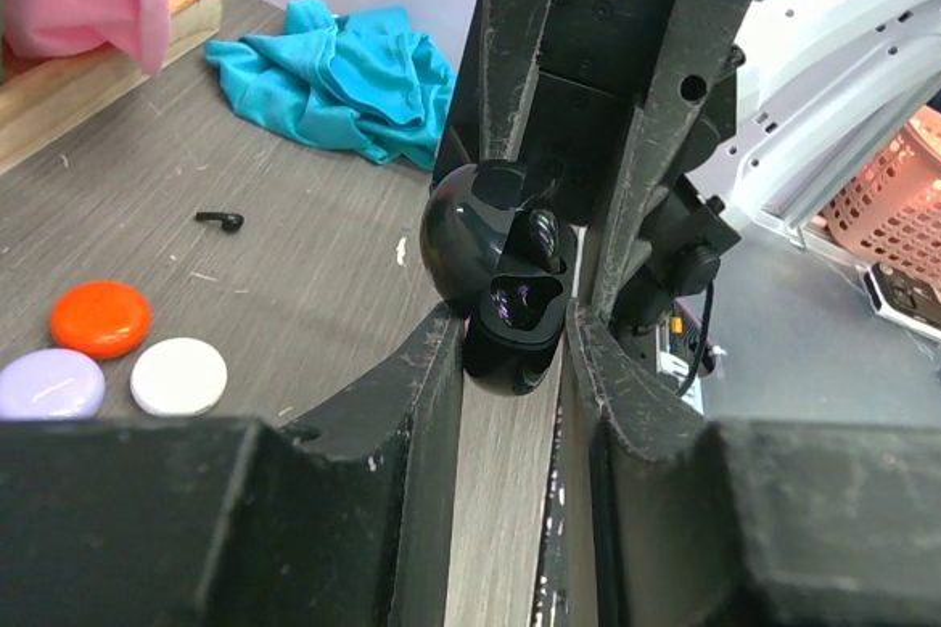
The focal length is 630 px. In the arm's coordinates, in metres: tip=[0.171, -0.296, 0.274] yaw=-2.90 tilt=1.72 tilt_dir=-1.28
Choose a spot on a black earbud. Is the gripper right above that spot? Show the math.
Black earbud: pixel (230, 221)
Spot straight below the gripper: (505, 315)
Offset right in the image ≈ -0.126 m
Offset up in the image ≈ 0.251 m
Image right, in the arm's axes = (cos(yaw), sin(yaw)) = (cos(-2.90), sin(-2.90)) = (-0.971, -0.239)
Image up, in the arm's axes = (-sin(yaw), cos(yaw)) = (0.239, -0.971)
Move = offset right × image right + offset up × image up = -0.126 × (-0.971, -0.239) + 0.251 × (0.239, -0.971) = (0.182, -0.214) m
Target = tip + move = (0.171, -0.296) + (0.182, -0.214) = (0.353, -0.510) m
Length of the move = √(0.182² + (-0.214)²) = 0.281 m
Lined up (within 0.02 m)? 0.281 ≥ 0.02, so no
